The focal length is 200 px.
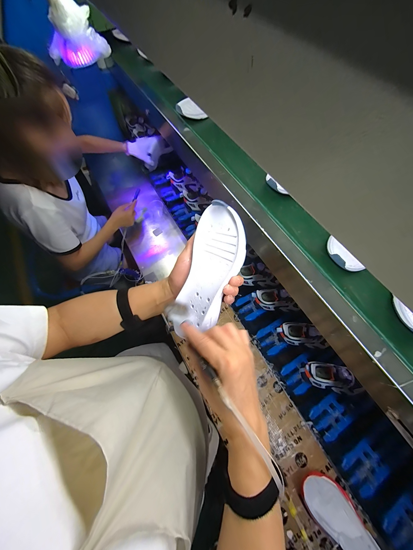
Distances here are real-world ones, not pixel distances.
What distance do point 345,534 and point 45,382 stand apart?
2.506ft

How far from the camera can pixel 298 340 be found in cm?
67.6

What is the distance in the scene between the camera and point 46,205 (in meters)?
0.607

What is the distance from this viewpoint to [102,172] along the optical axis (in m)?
1.203

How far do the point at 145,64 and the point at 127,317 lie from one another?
39.46 inches

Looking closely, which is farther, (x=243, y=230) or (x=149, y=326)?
(x=149, y=326)

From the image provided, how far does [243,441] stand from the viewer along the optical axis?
0.777ft

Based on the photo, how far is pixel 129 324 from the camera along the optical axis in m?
0.389

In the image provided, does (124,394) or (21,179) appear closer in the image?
(124,394)

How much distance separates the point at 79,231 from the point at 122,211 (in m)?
0.180

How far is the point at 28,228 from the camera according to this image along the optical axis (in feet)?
1.991

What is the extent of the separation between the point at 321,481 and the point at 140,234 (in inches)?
38.91

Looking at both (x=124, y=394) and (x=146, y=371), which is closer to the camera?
(x=124, y=394)

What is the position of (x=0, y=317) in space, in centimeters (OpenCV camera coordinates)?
(-26.9, 5.6, 26.2)

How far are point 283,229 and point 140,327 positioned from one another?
1.212 ft

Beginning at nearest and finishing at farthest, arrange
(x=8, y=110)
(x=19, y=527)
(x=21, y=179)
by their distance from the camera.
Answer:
(x=19, y=527) < (x=8, y=110) < (x=21, y=179)

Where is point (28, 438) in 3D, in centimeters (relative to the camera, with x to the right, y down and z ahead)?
(-15.0, 13.8, 16.9)

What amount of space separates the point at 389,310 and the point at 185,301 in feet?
1.206

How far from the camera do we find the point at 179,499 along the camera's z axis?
0.225 metres

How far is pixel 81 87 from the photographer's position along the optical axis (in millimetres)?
940

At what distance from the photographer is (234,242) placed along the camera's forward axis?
312mm

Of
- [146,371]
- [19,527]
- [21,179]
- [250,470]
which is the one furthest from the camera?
[21,179]

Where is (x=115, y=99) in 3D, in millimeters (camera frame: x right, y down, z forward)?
(-458, -885, 1010)
